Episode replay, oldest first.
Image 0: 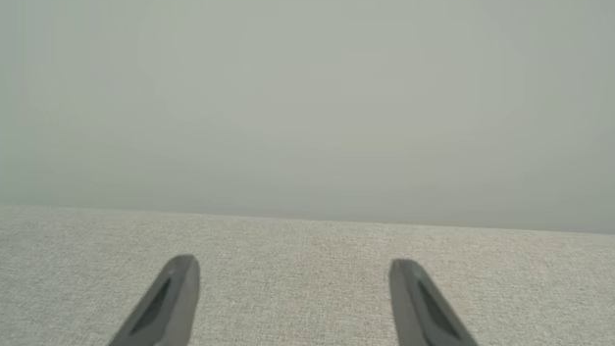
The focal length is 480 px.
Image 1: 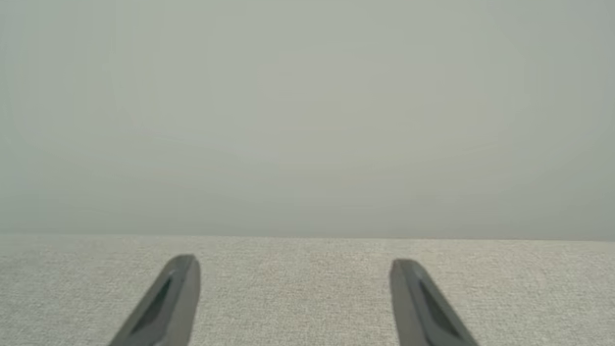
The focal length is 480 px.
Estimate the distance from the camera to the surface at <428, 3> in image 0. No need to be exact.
56 centimetres
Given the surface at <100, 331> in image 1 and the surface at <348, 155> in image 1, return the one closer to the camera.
The surface at <100, 331> in image 1
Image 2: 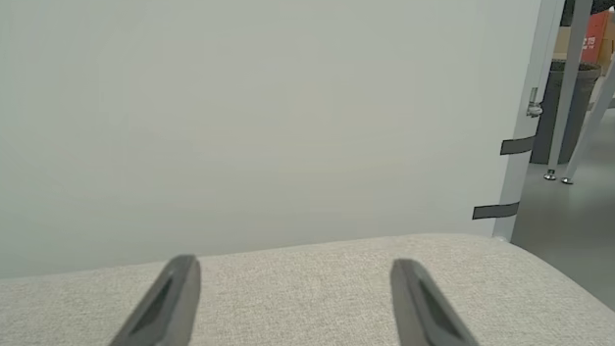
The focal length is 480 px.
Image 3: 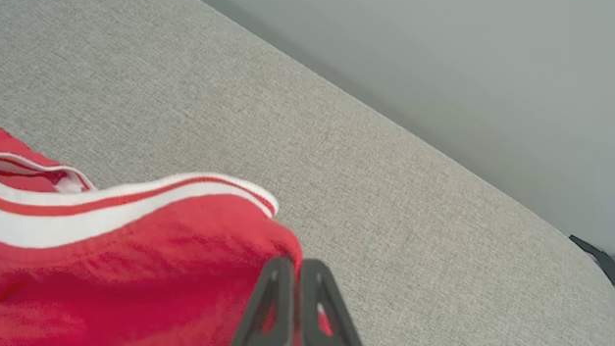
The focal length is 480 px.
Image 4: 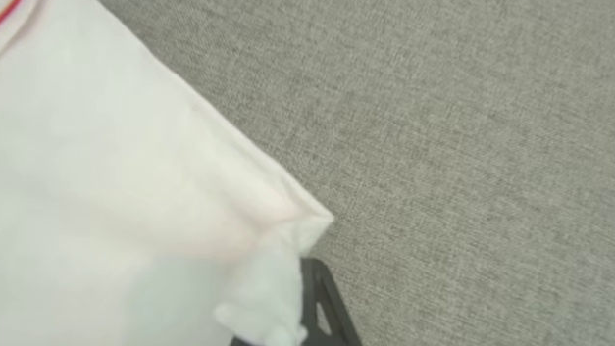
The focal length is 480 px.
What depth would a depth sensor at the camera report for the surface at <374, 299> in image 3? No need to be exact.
32 centimetres
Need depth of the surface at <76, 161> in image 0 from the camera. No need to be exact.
73 centimetres
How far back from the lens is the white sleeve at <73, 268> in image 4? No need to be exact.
12 centimetres
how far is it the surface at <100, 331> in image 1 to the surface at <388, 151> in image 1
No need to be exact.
42 centimetres
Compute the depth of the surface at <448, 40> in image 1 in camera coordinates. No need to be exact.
58 centimetres
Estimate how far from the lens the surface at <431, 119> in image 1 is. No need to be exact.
62 centimetres
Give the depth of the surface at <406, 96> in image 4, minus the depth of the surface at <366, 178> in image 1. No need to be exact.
-50 centimetres
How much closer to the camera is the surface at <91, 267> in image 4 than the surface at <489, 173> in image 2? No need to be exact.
53 centimetres
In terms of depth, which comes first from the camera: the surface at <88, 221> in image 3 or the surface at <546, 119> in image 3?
The surface at <88, 221> in image 3
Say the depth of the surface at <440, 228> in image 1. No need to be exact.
67 centimetres
